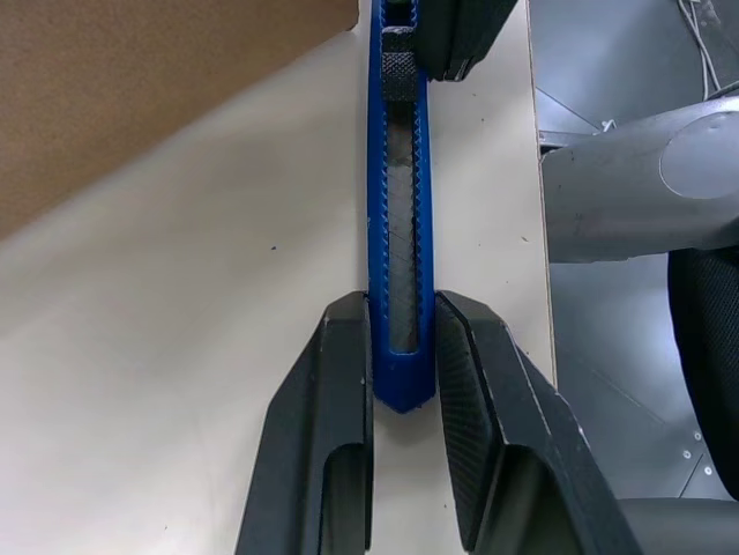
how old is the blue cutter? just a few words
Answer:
can't tell from the photo
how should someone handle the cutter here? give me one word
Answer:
carefully
I'd like to know how much farther the blue cutter seen at (397, 220) is than the spot at (492, 429) from where the camera is. (Unit: centimetres) No need to be exact.
Answer:
Around 5 cm
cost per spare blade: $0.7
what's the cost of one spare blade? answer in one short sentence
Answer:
one spare blade costs $0.7.
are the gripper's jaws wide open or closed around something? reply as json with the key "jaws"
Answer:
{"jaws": "closed around something"}
Kindly provide the distance between the spot at (463, 49) and the spot at (333, 244). (Unit: centimetres) No need to be exact.
Answer:
Around 5 cm
